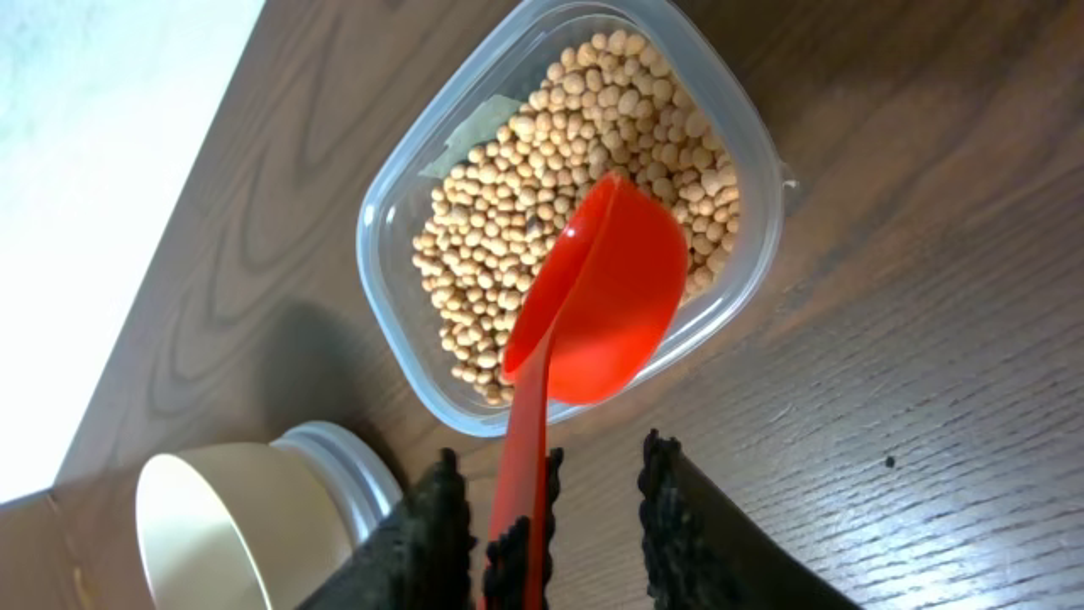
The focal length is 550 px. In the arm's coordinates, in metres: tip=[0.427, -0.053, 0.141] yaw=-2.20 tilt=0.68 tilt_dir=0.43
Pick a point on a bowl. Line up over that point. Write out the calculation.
Bowl: pixel (547, 26)
Going straight down, the gripper lands at: (757, 355)
Gap right in the picture ≈ -0.052 m
Gap up in the picture ≈ 0.113 m
Picture right, in the arm's axes = (cos(yaw), sin(yaw)) = (cos(-2.20), sin(-2.20)) = (-0.589, -0.808)
Picture up, in the arm's axes = (-sin(yaw), cos(yaw)) = (0.808, -0.589)
Move = gap right * picture right + gap up * picture up = -0.052 * (-0.589, -0.808) + 0.113 * (0.808, -0.589) = (0.122, -0.025) m
Goal = tip + move = (0.427, -0.053) + (0.122, -0.025) = (0.549, -0.078) m
Distance to move = sqrt(0.122^2 + (-0.025)^2) = 0.125 m
Lined up already (within 0.02 m)? 0.125 >= 0.02, so no
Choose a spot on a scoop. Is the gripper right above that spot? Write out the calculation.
Scoop: pixel (603, 297)
Going straight down, the gripper lands at: (757, 355)
Gap right in the picture ≈ -0.012 m
Gap up in the picture ≈ 0.032 m
Picture right, in the arm's axes = (cos(yaw), sin(yaw)) = (cos(-2.20), sin(-2.20)) = (-0.589, -0.808)
Picture up, in the arm's axes = (-sin(yaw), cos(yaw)) = (0.808, -0.589)
Move = gap right * picture right + gap up * picture up = -0.012 * (-0.589, -0.808) + 0.032 * (0.808, -0.589) = (0.033, -0.009) m
Goal = tip + move = (0.427, -0.053) + (0.033, -0.009) = (0.460, -0.062) m
Distance to move = sqrt(0.033^2 + (-0.009)^2) = 0.034 m
Lined up (within 0.02 m)? 0.034 >= 0.02, so no
